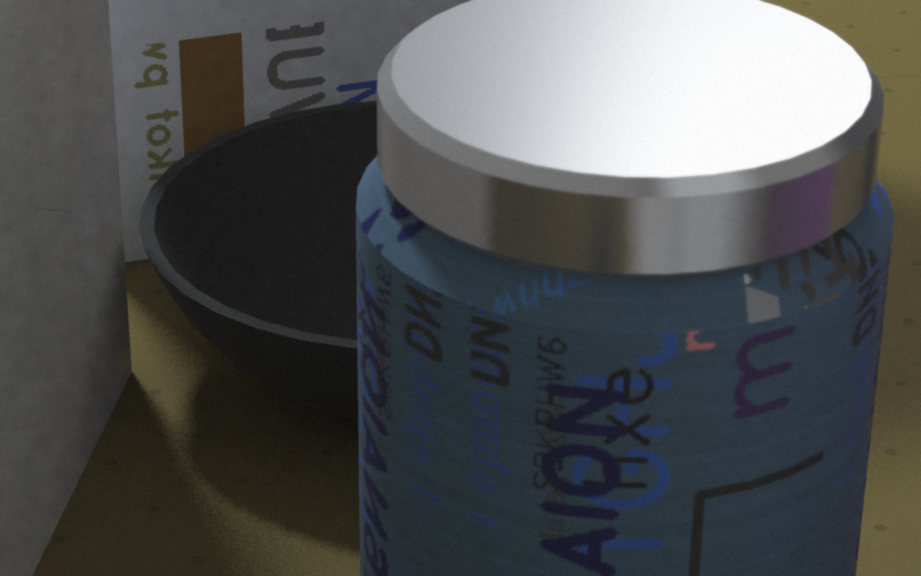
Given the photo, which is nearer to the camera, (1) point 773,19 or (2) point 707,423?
(2) point 707,423

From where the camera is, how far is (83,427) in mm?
476

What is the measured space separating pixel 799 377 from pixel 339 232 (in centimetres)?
23.0

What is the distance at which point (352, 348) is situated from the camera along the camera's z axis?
453 millimetres

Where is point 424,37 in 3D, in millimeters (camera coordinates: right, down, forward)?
(-5, -36, 347)

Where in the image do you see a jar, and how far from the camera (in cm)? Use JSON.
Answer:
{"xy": [619, 293], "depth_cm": 31.5}

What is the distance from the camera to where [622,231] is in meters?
0.310

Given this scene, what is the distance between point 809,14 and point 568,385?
1.271ft

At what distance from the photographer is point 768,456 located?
0.329 m

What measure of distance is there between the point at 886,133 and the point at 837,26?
0.070 metres

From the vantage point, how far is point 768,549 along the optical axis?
33.7 centimetres

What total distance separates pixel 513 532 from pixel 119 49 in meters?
0.227

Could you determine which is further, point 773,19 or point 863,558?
point 863,558

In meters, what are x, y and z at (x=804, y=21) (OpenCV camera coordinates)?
(0.050, -0.038, 0.353)

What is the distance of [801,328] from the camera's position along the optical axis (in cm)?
32.1

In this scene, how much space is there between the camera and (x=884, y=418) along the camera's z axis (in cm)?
49.9

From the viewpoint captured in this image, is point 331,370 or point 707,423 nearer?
point 707,423

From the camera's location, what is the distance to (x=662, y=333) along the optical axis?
314 millimetres
